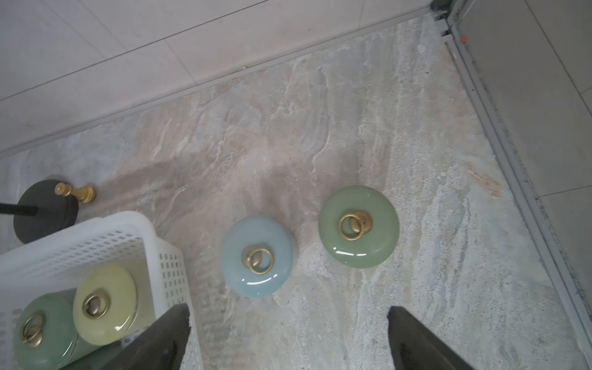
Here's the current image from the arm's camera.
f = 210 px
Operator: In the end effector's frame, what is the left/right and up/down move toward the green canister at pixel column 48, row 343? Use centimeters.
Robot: left by 27.3, down by 15.8
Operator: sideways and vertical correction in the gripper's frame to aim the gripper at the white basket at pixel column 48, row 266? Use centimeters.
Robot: left by 30.3, down by 10.4
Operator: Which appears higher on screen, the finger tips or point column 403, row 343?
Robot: the finger tips
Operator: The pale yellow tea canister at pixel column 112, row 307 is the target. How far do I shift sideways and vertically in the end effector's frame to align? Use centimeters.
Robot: left by 18.9, down by 11.2
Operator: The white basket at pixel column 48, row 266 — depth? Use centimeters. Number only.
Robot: 26.0
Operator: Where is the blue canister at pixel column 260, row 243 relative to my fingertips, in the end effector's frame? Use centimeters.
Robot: left by 3.1, down by 5.3, forward by 11.1
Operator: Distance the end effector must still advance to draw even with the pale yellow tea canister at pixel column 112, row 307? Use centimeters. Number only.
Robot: 8.3
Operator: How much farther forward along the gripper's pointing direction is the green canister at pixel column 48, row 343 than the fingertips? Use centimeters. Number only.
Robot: 7.4
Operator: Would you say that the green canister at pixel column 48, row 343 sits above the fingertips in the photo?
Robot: no
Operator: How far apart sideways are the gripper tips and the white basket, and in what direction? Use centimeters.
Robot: left by 30.3
